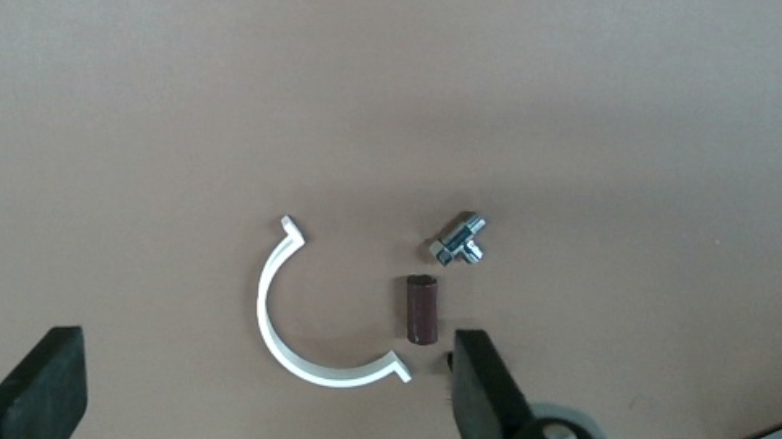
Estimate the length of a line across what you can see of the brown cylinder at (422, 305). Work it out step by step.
Physical span ≈ 6.6 cm
Edge pixels: (422, 275), (422, 344)
Span in the image = 344 - 275 = 69 px
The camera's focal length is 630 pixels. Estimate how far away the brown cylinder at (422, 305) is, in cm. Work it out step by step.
Distance = focal length * physical span / span in the image = 630 * 6.6 / 69 = 60.3 cm
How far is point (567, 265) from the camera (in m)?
0.62
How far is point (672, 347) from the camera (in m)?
0.64
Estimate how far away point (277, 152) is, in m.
0.60
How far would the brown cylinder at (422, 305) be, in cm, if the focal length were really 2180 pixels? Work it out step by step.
Distance = focal length * physical span / span in the image = 2180 * 6.6 / 69 = 208.5 cm
